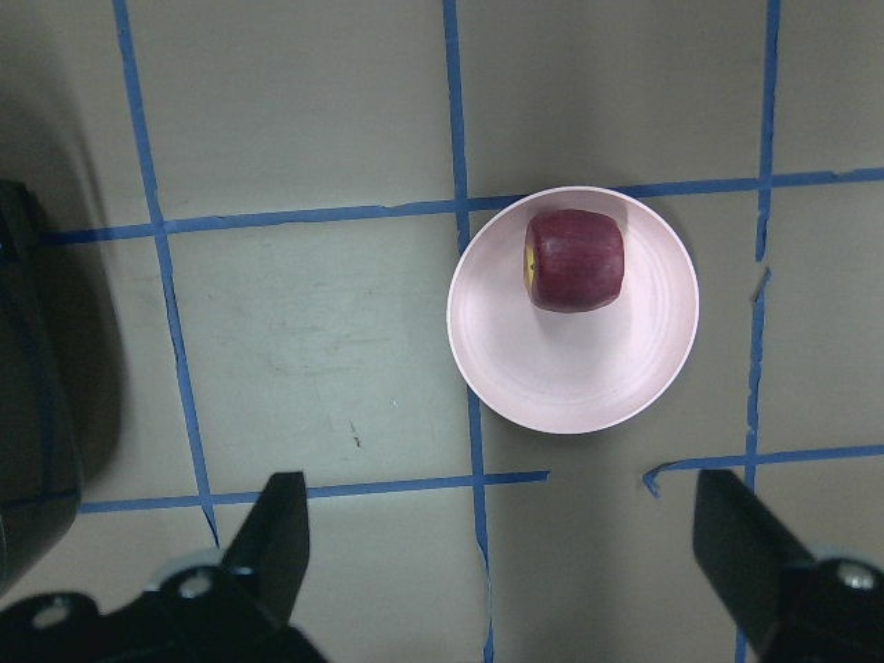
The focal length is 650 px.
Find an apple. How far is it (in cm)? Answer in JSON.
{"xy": [573, 260], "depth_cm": 44.0}
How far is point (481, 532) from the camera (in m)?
0.579
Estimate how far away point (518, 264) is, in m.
0.515
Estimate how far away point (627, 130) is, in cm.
49.7
